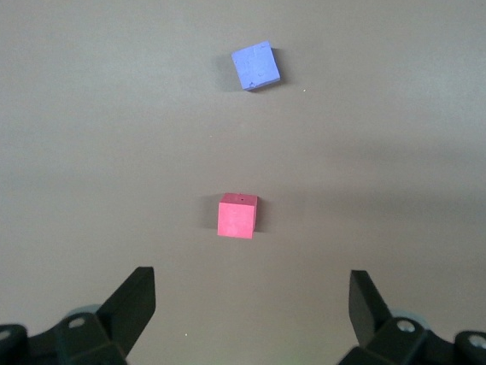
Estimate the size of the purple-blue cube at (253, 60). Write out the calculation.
Actual size ≈ 6.4 cm
Edges: (249, 46), (262, 86)
Apparent size = √((262 - 249)² + (86 - 46)²) = 42 px
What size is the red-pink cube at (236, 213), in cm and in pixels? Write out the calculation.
Actual size ≈ 7.8 cm
Edges: (234, 236), (239, 193)
Apparent size = √((239 - 234)² + (236 - 193)²) = 43 px
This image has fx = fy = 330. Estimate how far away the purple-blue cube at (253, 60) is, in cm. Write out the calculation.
Distance = focal length × actual size / apparent size = 330 × 6.4 / 42 = 50.3 cm
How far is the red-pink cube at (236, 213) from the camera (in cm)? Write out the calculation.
Distance = focal length × actual size / apparent size = 330 × 7.8 / 43 = 59.9 cm
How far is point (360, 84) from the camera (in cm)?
56.8
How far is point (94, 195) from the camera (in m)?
0.613
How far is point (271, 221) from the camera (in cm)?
61.5
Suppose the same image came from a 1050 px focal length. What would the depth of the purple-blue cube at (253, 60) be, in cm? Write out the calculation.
Distance = focal length × actual size / apparent size = 1050 × 6.4 / 42 = 160.0 cm
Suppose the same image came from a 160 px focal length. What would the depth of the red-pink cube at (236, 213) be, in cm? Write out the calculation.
Distance = focal length × actual size / apparent size = 160 × 7.8 / 43 = 29.0 cm
